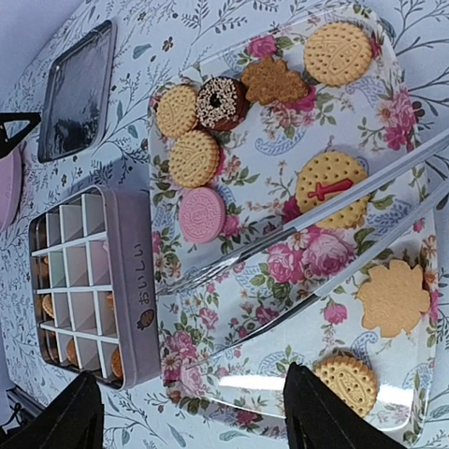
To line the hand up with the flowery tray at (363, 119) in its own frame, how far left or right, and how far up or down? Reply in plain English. Aligning the claw with the flowery tray at (363, 119) in the end effector's frame takes 10.8 cm right and 7.2 cm up.
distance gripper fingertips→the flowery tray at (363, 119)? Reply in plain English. Measured from the fingertips, the flowery tray at (363, 119) is 17.8 cm away.
